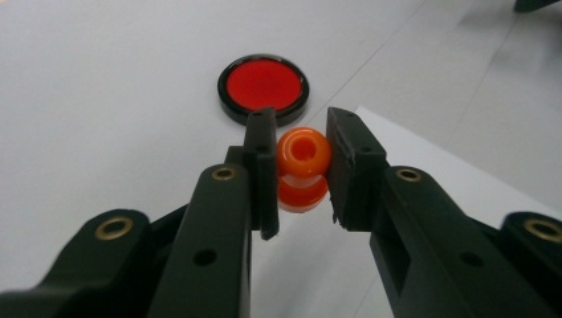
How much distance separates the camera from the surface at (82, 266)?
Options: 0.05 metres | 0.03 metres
0.05 metres
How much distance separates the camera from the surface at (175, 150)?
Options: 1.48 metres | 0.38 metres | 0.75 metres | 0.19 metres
0.19 metres
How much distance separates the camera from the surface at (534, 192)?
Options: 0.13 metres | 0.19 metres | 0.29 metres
0.19 metres
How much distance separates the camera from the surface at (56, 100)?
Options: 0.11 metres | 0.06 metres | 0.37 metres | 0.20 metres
0.20 metres
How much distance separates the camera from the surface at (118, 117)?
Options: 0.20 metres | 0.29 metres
0.20 metres
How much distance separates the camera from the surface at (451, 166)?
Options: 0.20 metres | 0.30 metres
0.20 metres
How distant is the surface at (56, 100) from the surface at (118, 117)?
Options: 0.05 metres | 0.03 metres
0.05 metres
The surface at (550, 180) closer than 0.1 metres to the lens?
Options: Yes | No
No
